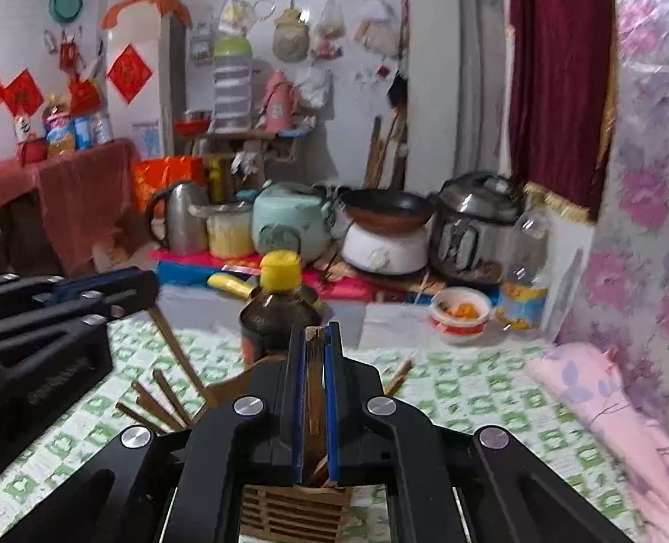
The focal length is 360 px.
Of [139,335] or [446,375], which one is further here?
[139,335]

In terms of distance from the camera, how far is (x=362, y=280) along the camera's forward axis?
0.94 meters

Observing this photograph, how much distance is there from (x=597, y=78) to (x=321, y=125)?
2.04 metres

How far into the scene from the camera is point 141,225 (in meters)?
2.06

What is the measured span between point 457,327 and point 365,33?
6.833 ft

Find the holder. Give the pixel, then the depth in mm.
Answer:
(295, 514), 259 mm

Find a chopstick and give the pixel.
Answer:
(314, 391)

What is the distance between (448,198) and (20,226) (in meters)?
2.39

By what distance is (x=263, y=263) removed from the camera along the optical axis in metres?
0.30

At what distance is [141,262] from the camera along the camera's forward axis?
1996mm

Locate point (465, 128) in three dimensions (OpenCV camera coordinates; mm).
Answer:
(809, -857, 1976)

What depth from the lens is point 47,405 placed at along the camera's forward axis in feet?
0.20

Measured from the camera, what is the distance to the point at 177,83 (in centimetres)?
211.9

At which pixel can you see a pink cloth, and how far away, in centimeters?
(603, 397), 39.5 centimeters

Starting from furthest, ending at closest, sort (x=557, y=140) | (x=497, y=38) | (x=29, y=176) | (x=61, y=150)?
1. (x=497, y=38)
2. (x=61, y=150)
3. (x=29, y=176)
4. (x=557, y=140)

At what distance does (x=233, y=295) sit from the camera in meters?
0.86

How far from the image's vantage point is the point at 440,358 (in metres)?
0.60

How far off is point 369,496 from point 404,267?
61.1 cm

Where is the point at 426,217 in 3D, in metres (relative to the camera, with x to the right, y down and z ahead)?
(0.226, -0.131, 0.858)

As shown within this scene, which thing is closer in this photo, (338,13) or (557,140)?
(557,140)
